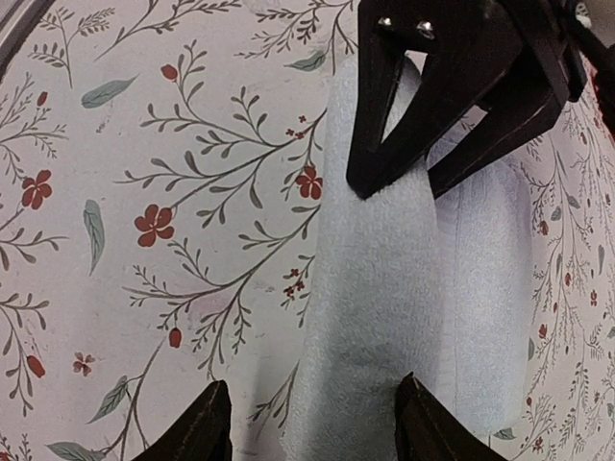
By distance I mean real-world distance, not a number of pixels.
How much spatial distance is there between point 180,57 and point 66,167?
0.079 metres

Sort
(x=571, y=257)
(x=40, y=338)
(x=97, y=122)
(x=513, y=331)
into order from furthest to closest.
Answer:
(x=571, y=257), (x=513, y=331), (x=97, y=122), (x=40, y=338)

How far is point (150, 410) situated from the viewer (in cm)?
11.4

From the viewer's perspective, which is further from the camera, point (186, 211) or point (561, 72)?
point (186, 211)

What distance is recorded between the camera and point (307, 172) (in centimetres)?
15.3

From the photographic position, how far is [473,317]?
153 mm

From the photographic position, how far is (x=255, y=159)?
0.147 m

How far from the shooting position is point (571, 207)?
0.737 feet

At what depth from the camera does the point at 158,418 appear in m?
0.114

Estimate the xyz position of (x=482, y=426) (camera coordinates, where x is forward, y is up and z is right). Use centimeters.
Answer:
(13.9, -10.9, 9.5)

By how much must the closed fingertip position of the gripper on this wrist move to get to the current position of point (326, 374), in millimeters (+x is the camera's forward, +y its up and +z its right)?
(8, 4, 4)

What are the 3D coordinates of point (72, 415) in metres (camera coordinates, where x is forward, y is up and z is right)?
(0.101, -0.082, -0.104)

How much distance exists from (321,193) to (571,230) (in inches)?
9.19

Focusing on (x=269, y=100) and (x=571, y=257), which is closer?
(x=269, y=100)

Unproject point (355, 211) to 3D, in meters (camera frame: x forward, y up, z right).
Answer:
(0.116, 0.006, 0.017)

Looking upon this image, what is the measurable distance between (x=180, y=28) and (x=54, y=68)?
0.239 ft

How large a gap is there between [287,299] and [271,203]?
0.141 ft

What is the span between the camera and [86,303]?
0.114 m

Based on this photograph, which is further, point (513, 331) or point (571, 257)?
point (571, 257)

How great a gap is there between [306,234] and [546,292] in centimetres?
18.8

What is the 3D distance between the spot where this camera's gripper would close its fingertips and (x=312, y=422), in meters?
0.014

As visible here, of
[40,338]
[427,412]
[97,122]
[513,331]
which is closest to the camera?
[427,412]

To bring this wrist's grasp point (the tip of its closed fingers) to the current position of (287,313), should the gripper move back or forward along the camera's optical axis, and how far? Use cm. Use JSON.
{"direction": "forward", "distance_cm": 4.6}

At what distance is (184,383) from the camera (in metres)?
0.120

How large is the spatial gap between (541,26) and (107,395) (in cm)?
21.1

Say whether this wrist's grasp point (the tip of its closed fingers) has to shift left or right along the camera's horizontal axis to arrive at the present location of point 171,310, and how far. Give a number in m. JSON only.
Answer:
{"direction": "left", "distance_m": 0.058}

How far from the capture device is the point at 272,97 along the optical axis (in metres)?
0.155
